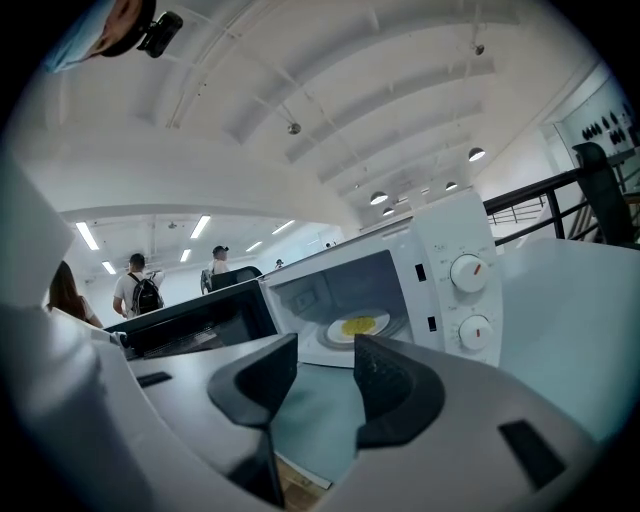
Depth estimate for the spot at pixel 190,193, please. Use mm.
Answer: 1490
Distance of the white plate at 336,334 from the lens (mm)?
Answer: 355
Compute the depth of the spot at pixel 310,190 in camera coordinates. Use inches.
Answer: 153.0
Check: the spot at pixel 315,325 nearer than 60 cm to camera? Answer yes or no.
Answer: yes
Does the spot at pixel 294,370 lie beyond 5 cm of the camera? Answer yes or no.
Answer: yes
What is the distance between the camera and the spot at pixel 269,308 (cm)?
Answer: 34.5
